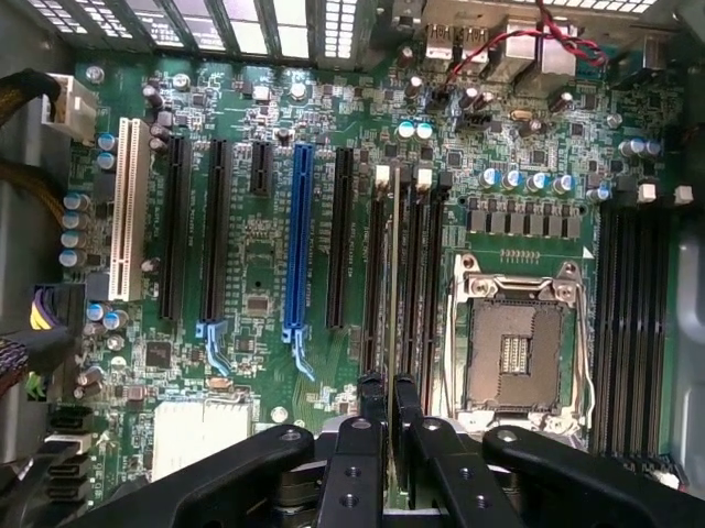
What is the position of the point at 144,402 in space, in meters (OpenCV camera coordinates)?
(-0.103, 0.066, 0.215)

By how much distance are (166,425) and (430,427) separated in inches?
5.75

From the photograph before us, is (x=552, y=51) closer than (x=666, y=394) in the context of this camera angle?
Yes

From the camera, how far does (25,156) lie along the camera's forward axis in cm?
19.6

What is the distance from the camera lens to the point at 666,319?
23.3 cm

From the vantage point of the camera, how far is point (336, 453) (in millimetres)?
95

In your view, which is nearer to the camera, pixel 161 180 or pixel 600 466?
pixel 600 466

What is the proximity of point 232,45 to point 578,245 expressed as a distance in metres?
0.203

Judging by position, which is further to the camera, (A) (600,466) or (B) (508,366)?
(B) (508,366)

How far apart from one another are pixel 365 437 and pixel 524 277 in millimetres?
154

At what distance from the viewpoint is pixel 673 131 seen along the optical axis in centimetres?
23.5

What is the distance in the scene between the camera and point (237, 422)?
208 millimetres

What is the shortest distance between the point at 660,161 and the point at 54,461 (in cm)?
33.7

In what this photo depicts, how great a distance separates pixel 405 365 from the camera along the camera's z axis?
22.0cm

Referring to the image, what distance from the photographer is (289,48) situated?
0.207 meters

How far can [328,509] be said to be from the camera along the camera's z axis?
2.88 inches

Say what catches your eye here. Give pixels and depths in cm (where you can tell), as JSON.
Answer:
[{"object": "ram", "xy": [393, 297]}, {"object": "green motherboard", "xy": [255, 276], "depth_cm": 21.9}, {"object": "square silver processor socket", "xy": [512, 342], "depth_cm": 22.6}]

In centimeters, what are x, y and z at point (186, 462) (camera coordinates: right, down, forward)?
(-7.8, 9.2, 20.4)
